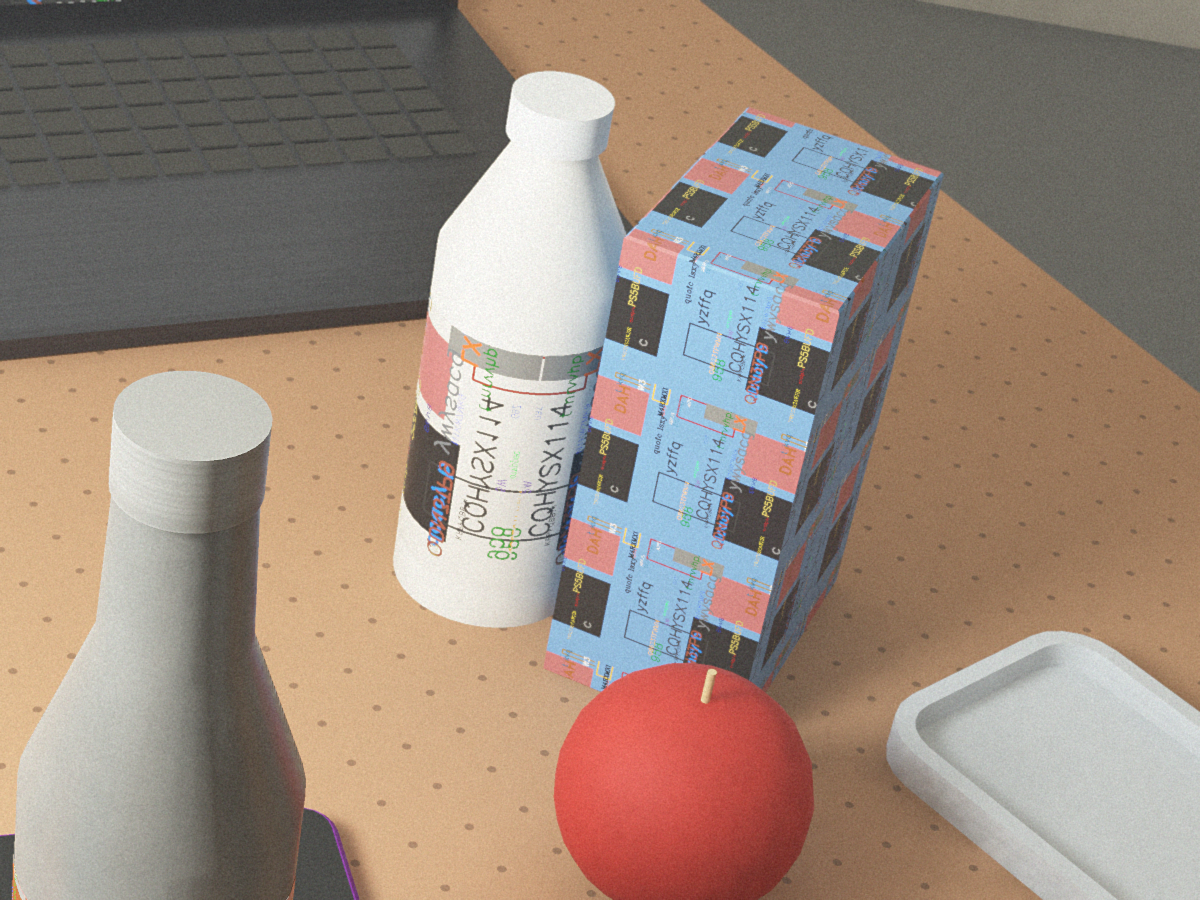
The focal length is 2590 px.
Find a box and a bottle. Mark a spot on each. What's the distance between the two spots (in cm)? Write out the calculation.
Box: at (738, 403), depth ≈ 73.3 cm
Bottle: at (512, 364), depth ≈ 76.7 cm
Gap in the image plane ≈ 6.6 cm
Depth gap = 76.7 − 73.3 = 3.4 cm
Distance = √(gap in the image plane² + depth gap²) = √(6.6² + 3.4²) = 7.4 cm
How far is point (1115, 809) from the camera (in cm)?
79.4
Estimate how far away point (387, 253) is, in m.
0.98
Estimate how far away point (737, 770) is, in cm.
69.2
